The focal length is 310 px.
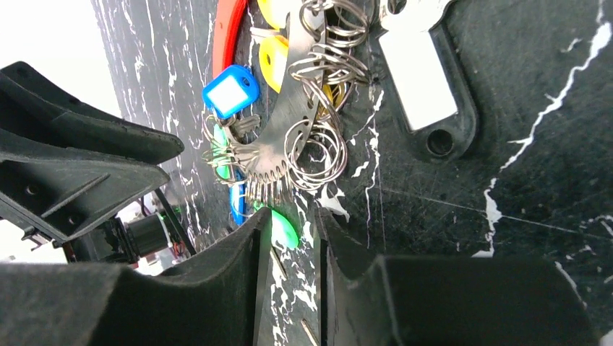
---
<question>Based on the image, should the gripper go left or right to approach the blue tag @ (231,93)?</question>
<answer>left</answer>
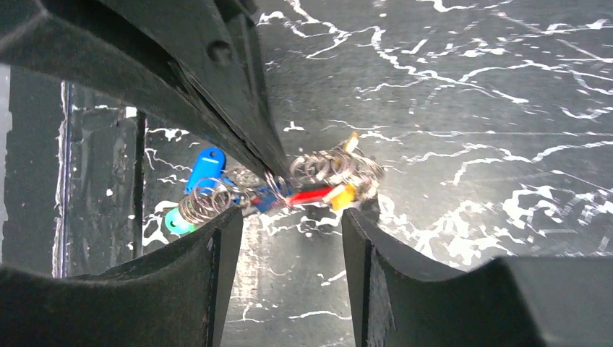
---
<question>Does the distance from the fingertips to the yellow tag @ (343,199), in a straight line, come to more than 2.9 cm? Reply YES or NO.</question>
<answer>YES</answer>
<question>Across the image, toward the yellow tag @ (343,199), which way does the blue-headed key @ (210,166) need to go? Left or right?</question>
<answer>right</answer>
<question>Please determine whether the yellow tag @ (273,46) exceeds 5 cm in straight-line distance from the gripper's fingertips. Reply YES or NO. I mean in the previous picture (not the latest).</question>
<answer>YES</answer>
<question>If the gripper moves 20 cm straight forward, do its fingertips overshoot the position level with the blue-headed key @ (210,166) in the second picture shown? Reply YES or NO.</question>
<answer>YES</answer>
